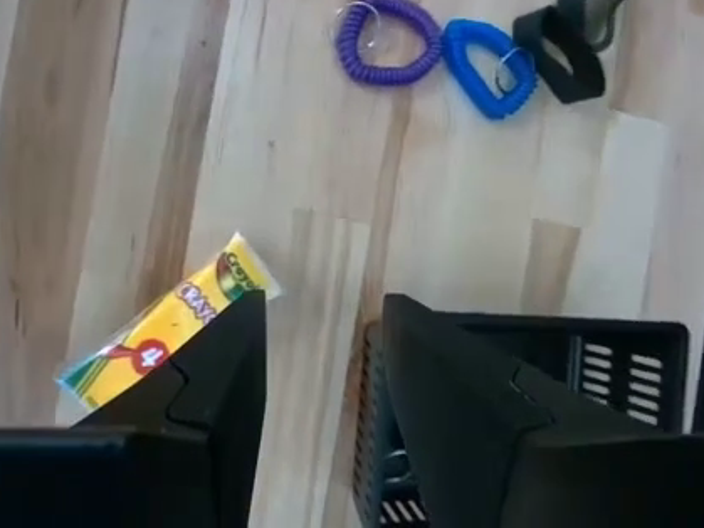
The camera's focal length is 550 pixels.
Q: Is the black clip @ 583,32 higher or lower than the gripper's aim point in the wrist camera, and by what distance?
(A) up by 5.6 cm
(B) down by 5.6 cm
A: A
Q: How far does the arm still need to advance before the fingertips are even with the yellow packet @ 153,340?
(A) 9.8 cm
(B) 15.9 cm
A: A
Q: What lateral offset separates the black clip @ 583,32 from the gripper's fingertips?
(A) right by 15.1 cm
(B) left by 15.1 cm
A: A
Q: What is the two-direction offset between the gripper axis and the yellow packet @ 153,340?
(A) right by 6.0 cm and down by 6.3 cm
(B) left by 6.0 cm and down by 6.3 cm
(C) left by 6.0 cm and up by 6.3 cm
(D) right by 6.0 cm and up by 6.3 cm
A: B
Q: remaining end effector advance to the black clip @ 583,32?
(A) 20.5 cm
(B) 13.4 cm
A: A
